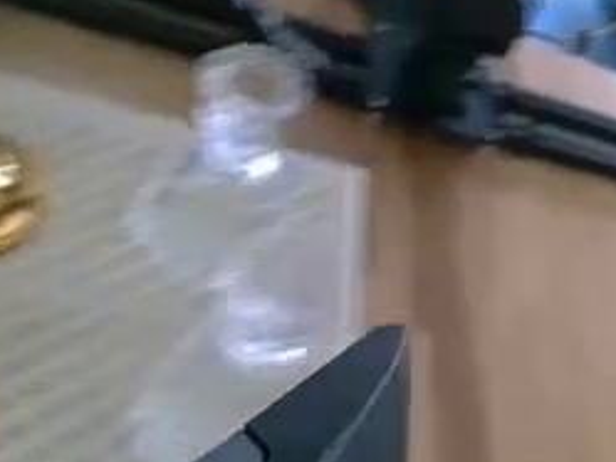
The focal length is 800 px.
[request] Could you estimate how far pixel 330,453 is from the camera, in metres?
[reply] 0.069 metres from the camera.
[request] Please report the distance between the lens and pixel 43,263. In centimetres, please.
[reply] Depth: 34.8 centimetres.
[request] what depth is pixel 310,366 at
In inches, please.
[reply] The depth is 13.6 inches.
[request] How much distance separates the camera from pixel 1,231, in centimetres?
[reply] It's 34.3 centimetres away.
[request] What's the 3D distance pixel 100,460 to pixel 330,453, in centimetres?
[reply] Estimated: 25.1 centimetres.
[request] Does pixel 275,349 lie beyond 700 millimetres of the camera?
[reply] no
